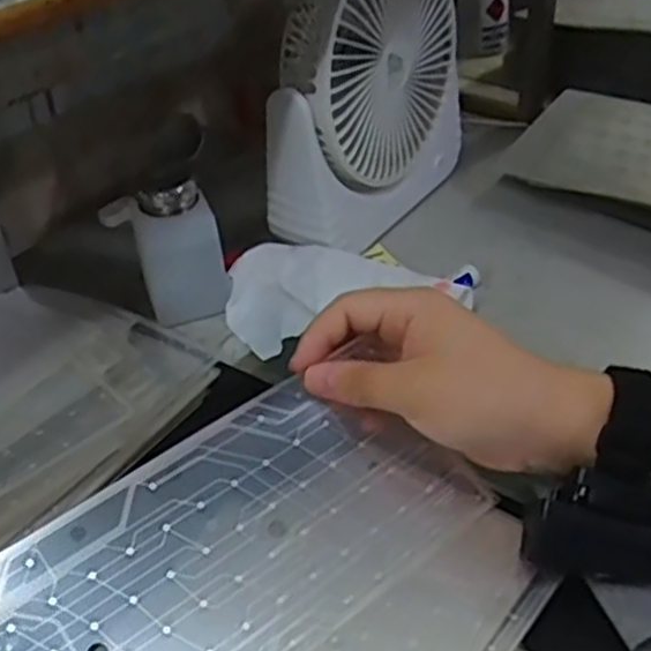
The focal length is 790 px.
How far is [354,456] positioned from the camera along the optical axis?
399 mm

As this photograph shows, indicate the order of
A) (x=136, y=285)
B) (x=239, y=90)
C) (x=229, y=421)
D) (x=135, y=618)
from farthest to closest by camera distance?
(x=239, y=90), (x=136, y=285), (x=229, y=421), (x=135, y=618)

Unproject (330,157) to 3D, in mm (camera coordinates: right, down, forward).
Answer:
(3, -116, 545)

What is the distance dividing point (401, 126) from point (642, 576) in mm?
362

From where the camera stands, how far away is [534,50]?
794 millimetres

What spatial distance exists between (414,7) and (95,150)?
12.16 inches

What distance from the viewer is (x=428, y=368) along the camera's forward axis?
386 mm

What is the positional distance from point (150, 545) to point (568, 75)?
26.06 inches

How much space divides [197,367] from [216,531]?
0.511 ft

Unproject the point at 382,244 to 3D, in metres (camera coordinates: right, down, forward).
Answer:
(0.044, -0.064, 0.620)

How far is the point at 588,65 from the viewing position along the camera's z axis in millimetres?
804

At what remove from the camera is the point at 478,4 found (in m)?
0.916

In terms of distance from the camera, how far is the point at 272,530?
0.372 metres

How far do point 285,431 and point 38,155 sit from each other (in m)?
0.414

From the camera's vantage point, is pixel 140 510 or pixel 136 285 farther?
pixel 136 285

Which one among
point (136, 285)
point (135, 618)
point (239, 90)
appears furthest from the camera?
point (239, 90)

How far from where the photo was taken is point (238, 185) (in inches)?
27.34

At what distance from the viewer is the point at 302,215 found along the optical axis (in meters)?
0.567

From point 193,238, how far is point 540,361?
249mm

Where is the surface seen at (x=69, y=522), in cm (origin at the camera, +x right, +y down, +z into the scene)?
(-11.4, 8.8, 34.9)

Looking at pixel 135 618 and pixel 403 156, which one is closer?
pixel 135 618

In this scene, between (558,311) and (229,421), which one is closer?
(229,421)

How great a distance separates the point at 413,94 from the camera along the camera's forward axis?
0.599 metres
